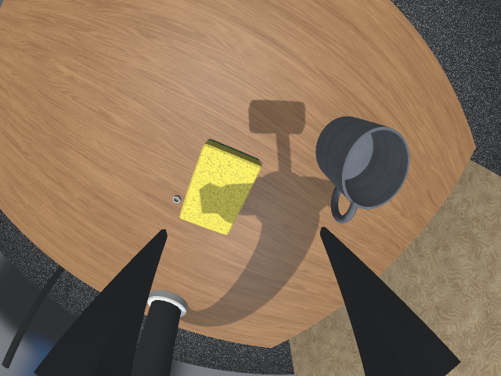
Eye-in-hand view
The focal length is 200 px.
Relative to the gripper, where exactly is the spot at (64, 59): left/right, above/below, ahead/behind? Reply in plain English.
The spot at (64, 59) is 10.3 inches to the left, 6.9 inches up and 5.4 inches forward.
Relative to the gripper, how far over to the left or right is the sponge? Reply in plain English.
Looks like 1.0 inches to the left.
How far across, left or right, is the nut from the jaws? Reply in plain English.
Approximately 3.6 inches to the left.
What is the two-direction offset between the gripper axis and the spot at (104, 52)? Reply in plain English.
I'd say 7.0 inches to the left and 6.3 inches up.
Where is the mug left-right relative to the gripper fingers, and how far? Reply in plain English.
Something like 6.6 inches to the right.
